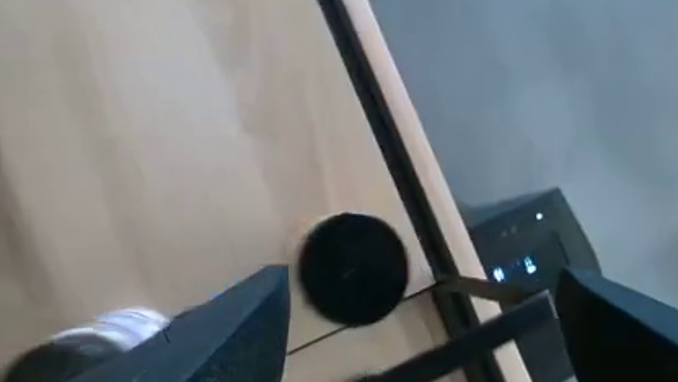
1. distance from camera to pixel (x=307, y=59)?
0.328 m
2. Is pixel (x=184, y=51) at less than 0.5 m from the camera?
Yes
